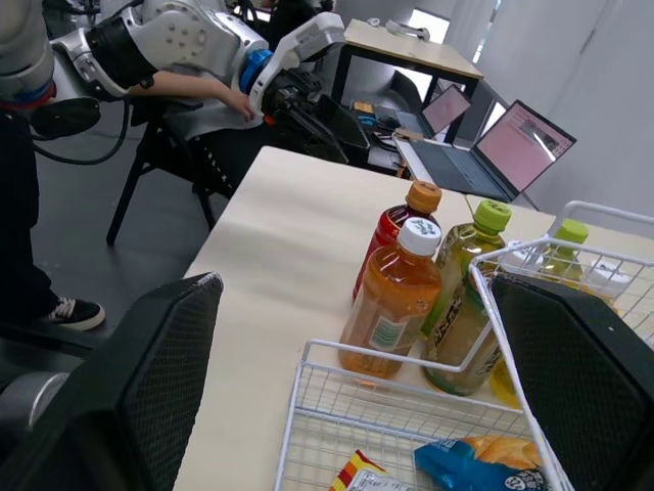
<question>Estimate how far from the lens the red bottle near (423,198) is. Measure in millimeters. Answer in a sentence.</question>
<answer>The red bottle near (423,198) lies at roughly 337 millimeters from the camera.</answer>
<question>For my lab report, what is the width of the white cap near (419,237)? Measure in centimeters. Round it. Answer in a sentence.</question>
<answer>In reality, the white cap near (419,237) is 3 centimeters wide.</answer>
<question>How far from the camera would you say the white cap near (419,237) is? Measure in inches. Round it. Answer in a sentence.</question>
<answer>The white cap near (419,237) appears at a camera distance of 11 inches.</answer>
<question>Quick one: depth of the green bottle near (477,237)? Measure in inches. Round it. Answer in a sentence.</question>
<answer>The green bottle near (477,237) appears at a camera distance of 14 inches.</answer>
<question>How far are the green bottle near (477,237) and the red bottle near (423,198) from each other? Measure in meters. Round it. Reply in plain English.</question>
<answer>Straight-line distance, the green bottle near (477,237) to the red bottle near (423,198): 0.06 meters.</answer>
